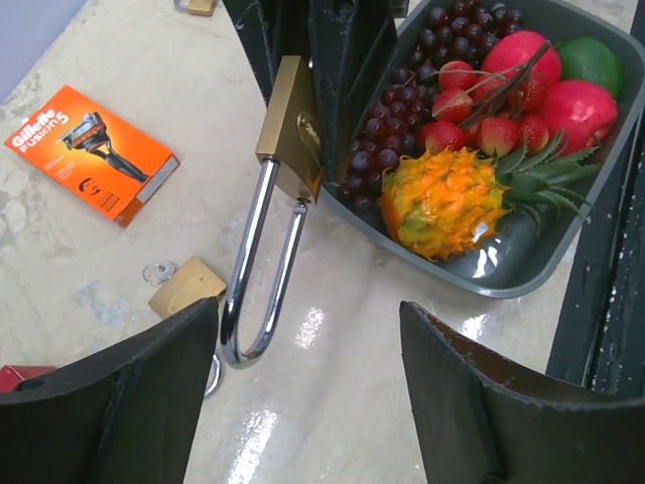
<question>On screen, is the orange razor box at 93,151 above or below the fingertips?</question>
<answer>above</answer>
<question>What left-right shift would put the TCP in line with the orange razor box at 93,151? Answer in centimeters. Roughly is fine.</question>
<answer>left by 26</answer>
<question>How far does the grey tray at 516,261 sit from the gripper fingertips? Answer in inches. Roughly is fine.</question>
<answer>12</answer>
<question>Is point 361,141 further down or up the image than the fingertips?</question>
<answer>up</answer>
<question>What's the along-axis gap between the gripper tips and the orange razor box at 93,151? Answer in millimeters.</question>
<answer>293</answer>
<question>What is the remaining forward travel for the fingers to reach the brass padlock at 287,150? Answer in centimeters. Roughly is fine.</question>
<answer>5</answer>
